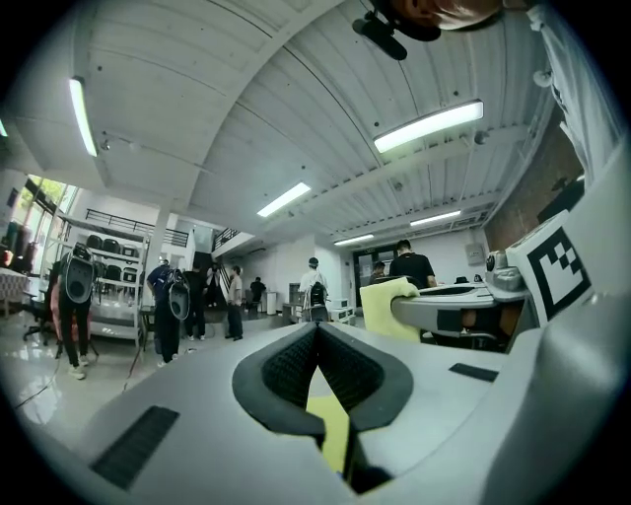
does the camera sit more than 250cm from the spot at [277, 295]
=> Yep
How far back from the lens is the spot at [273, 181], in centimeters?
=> The spot at [273, 181] sits about 251.5cm away.
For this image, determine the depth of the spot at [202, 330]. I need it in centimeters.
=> 246.5cm or so.
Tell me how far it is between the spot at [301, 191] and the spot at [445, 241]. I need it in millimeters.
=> Best guess: 5135mm.
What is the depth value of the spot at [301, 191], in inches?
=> I'd estimate 84.8in.
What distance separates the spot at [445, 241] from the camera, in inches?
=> Roughly 164.0in from the viewpoint.
